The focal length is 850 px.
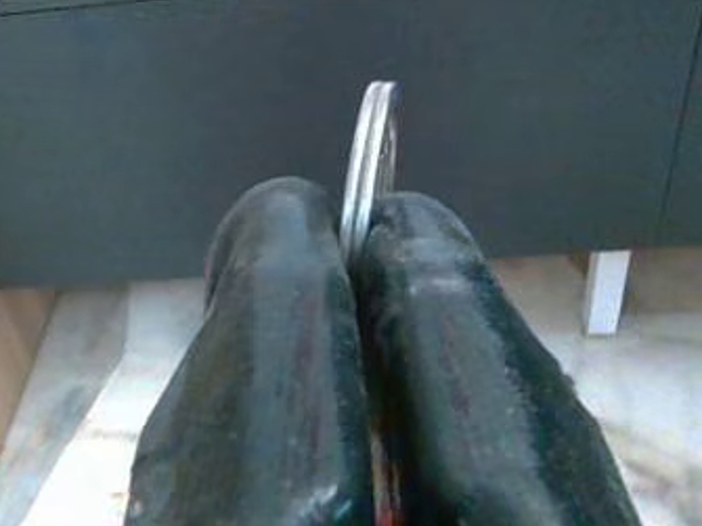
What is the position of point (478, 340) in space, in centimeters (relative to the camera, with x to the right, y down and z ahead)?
(1.0, 0.6, 6.5)

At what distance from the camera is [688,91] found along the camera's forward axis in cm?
78.2

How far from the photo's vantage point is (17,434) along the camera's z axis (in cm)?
107.4

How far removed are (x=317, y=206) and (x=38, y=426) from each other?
1100 mm

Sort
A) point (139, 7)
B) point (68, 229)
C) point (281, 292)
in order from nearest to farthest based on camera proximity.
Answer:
1. point (281, 292)
2. point (139, 7)
3. point (68, 229)

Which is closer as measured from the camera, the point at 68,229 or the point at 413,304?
the point at 413,304

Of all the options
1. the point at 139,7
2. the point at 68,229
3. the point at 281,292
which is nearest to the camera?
the point at 281,292

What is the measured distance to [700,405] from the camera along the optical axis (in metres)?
1.033

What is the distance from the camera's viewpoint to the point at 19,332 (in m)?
1.093

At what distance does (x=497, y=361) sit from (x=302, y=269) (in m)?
0.018

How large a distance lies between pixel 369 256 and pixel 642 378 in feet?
3.474

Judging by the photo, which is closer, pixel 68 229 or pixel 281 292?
pixel 281 292

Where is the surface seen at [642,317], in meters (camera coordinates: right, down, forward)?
(0.386, 0.073, 1.147)

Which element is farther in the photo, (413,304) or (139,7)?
(139,7)

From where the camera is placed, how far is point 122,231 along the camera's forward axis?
0.881m

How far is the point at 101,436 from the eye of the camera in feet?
3.486

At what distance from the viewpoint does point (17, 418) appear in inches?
42.99

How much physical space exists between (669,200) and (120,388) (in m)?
0.724

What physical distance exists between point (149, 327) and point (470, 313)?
1.189 metres

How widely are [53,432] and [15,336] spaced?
0.448ft

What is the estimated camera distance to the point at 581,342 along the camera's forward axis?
3.685 feet

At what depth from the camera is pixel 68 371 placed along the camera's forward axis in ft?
3.788

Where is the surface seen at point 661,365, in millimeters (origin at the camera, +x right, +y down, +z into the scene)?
(388, 129, 1083)
